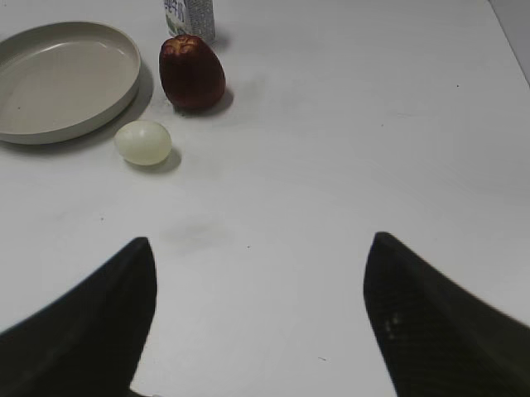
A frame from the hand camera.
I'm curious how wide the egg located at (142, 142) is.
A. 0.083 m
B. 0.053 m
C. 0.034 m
B
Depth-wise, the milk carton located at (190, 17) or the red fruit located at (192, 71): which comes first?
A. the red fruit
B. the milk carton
A
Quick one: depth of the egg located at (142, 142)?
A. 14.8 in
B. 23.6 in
A
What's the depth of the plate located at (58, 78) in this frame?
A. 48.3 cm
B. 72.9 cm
A
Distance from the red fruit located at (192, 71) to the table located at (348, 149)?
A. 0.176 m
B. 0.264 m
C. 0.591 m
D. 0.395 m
A
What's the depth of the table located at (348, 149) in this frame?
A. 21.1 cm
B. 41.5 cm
B
